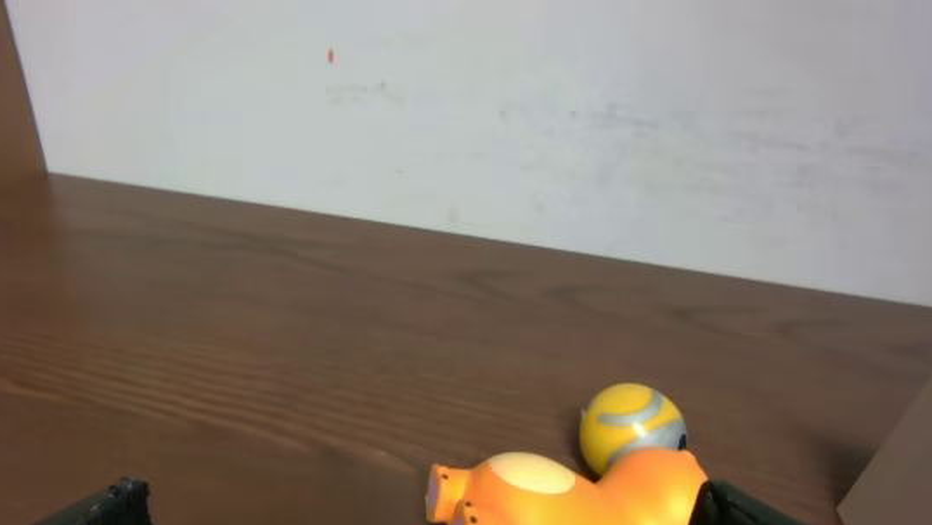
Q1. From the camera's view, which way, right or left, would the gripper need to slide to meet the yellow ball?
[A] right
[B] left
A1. A

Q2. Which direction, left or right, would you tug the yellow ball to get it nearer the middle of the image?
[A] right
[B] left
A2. B

